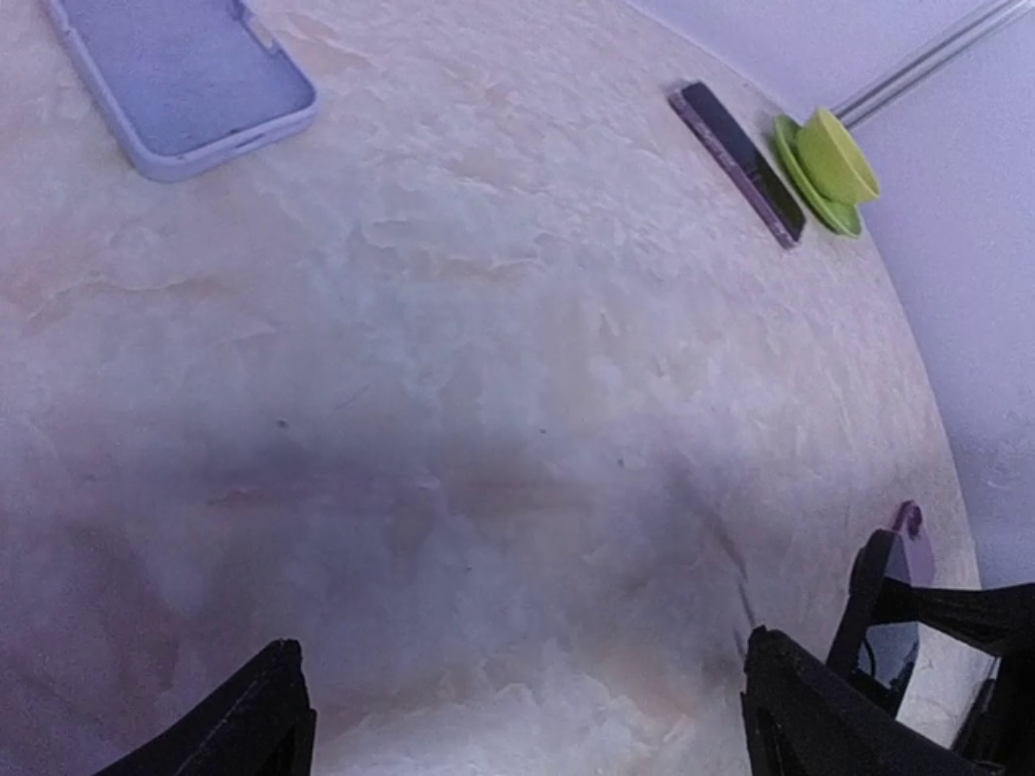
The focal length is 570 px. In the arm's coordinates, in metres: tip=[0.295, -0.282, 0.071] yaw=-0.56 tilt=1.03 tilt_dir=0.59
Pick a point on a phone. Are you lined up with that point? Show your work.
Phone: at (696, 104)
Going straight down, the gripper lands at: (393, 660)
Gap right in the picture ≈ 0.196 m
Gap up in the picture ≈ 0.359 m
Picture right, in the arm's axes = (cos(yaw), sin(yaw)) = (cos(-0.56), sin(-0.56)) = (0.847, -0.531)
Picture up, in the arm's axes = (-sin(yaw), cos(yaw)) = (0.531, 0.847)
Move = gap right * picture right + gap up * picture up = 0.196 * (0.847, -0.531) + 0.359 * (0.531, 0.847) = (0.357, 0.200) m
New position = tip + move = (0.295, -0.282) + (0.357, 0.200) = (0.652, -0.082) m
Length of the move = sqrt(0.357^2 + 0.200^2) = 0.409 m
Lined up (within 0.02 m)? 0.409 >= 0.02, so no
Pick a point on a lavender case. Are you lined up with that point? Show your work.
Lavender case: at (191, 81)
Going straight down, the gripper lands at: (393, 660)
Gap right in the picture ≈ -0.101 m
Gap up in the picture ≈ 0.178 m
Picture right, in the arm's axes = (cos(yaw), sin(yaw)) = (cos(-0.56), sin(-0.56)) = (0.847, -0.531)
Picture up, in the arm's axes = (-sin(yaw), cos(yaw)) = (0.531, 0.847)
Move = gap right * picture right + gap up * picture up = -0.101 * (0.847, -0.531) + 0.178 * (0.531, 0.847) = (0.009, 0.204) m
New position = tip + move = (0.295, -0.282) + (0.009, 0.204) = (0.304, -0.078) m
Length of the move = sqrt(0.009^2 + 0.204^2) = 0.204 m
Lined up (within 0.02 m)? 0.204 >= 0.02, so no
